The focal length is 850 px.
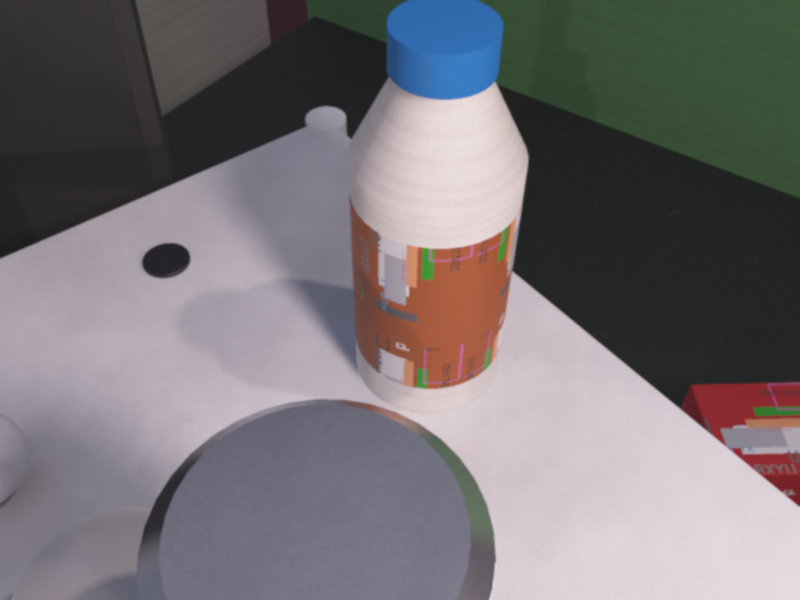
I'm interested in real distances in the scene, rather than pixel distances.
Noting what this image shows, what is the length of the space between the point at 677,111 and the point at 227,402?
29.23 inches

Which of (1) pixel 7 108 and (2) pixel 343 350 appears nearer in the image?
(2) pixel 343 350

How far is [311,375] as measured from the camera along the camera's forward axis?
0.313 meters

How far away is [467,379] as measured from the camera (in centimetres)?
29.2

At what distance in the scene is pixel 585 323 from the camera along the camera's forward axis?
768mm

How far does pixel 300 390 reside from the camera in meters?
0.308

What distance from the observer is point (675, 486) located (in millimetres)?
283

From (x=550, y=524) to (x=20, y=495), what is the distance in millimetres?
172

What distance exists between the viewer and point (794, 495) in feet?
1.636

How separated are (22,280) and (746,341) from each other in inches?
24.32

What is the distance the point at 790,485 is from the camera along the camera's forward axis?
490mm

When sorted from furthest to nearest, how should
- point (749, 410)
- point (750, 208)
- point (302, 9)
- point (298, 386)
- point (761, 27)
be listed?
point (302, 9) → point (750, 208) → point (761, 27) → point (749, 410) → point (298, 386)

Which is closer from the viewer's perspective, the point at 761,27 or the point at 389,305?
the point at 389,305

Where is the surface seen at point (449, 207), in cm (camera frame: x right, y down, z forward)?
(1.3, -2.5, 23.2)

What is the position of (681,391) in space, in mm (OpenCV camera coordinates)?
(236, 77, 718)

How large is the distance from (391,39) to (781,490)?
397mm

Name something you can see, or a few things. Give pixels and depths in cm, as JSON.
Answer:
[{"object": "bottle", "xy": [435, 210], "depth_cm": 23.2}]

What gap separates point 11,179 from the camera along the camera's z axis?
41.9cm
